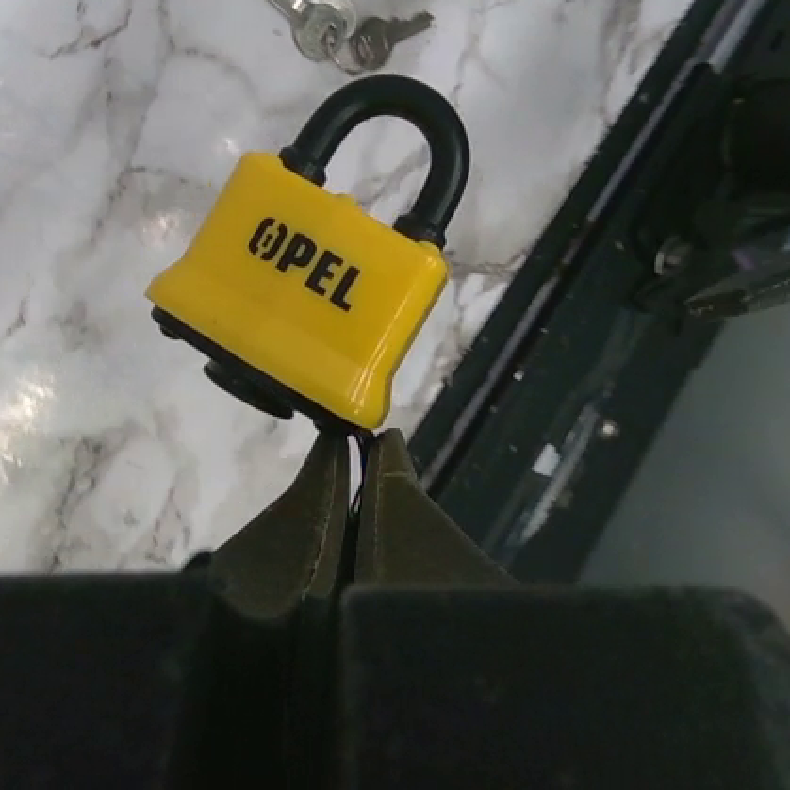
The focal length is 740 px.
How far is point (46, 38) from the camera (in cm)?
21.3
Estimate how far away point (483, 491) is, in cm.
36.1
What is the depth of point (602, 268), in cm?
37.9
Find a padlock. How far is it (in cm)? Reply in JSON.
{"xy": [306, 298], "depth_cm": 13.0}
